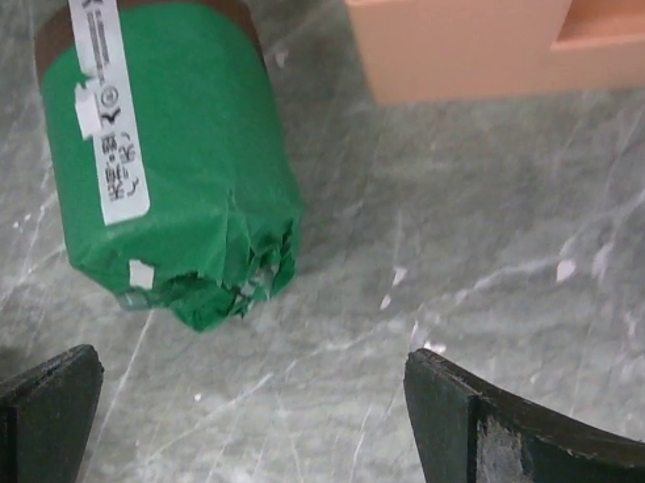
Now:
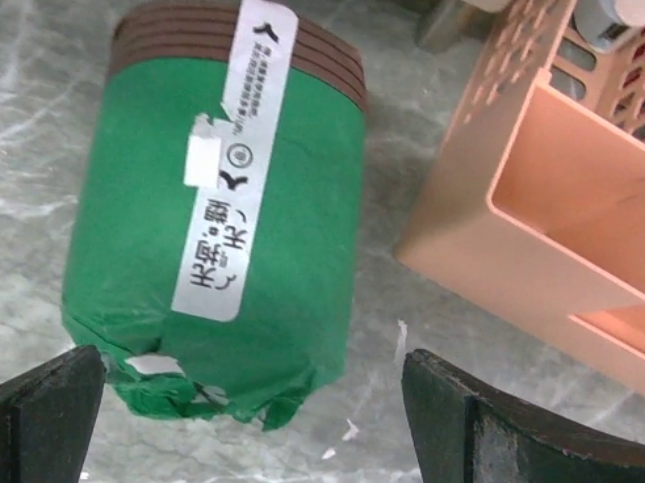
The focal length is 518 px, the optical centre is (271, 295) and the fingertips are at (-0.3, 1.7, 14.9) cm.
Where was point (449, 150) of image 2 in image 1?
out of view
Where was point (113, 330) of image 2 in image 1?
[88, 260]
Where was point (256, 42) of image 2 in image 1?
[88, 12]
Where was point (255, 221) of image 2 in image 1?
[136, 134]
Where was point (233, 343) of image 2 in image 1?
[159, 225]
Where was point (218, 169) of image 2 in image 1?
[99, 115]
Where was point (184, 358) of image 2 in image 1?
[140, 255]
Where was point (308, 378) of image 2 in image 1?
[233, 227]
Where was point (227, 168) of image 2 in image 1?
[104, 110]
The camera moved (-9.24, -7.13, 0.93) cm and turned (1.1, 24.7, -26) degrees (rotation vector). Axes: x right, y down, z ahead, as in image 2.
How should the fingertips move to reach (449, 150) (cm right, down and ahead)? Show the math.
Match in image 1: out of view, so can't triangulate
Estimated depth ≈ 28.2 cm
Right of the camera ≈ 9.8 cm
Down from the camera ≈ -8.0 cm
From the fingertips = (right, down, depth) - fingertips = (9.8, -8.0, 28.2) - (-0.3, 1.7, 14.9) = (10.1, -9.7, 13.3) cm
Between the fingers? no
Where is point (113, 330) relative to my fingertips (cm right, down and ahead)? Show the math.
Match in image 1: (88, 260)
Lens distortion: small
Corrected for the turn = (88, 260) rotated by (-1.1, -24.7, 26) degrees = (-173, 102)
Disparity in x = -173 - 113 = -286 px
Pixels from centre = -173 - 271 = -444 px
Depth = (focal length * move right - pixels from centre * move ahead) / disparity = (518 * (-9.24) - (-444) * 0.93) / (-286) = (-4786.32 - (-412.92)) / (-286) = -4373.4 / (-286) = 15.3 cm
Right of the camera = (x - centre x) * depth / focal length = (113 - 271) * 15.3 / 518 = -4.7 cm
Down from the camera = (y - centre y) * depth / focal length = (330 - 295) * 15.3 / 518 = 1.0 cm
From the fingertips = (right, down, depth) - fingertips = (-4.7, 1.0, 15.3) - (-0.3, 1.7, 14.9) = (-4.4, -0.7, 0.4) cm
Between the fingers? maybe
